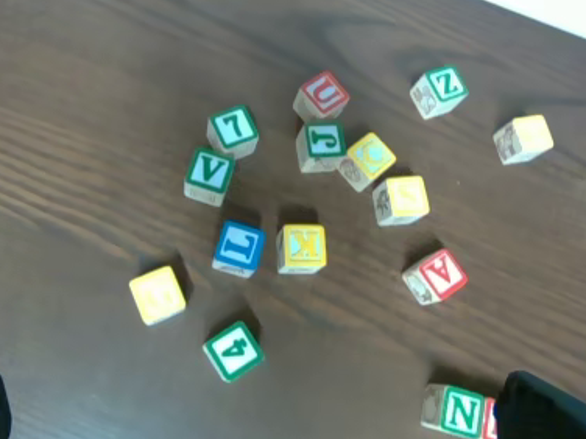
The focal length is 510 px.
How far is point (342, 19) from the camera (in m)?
0.46
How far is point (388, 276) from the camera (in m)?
0.40
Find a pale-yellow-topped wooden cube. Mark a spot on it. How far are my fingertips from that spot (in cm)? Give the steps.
Where the fingertips would meet: pixel (243, 402), depth ≈ 9.5 cm
Pale-yellow-topped wooden cube: pixel (402, 207), depth ≈ 38.1 cm
Ahead = object depth − fingertip depth = 38.1 − 9.5 = 28.6 cm
Right of the fingertips ≈ 11.7 cm
Down from the fingertips ≈ -4.5 cm
Total distance = √(ahead² + right² + down²) = √(28.6² + 11.7² + (-4.5)²) = 31.2 cm
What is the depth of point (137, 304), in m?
0.34
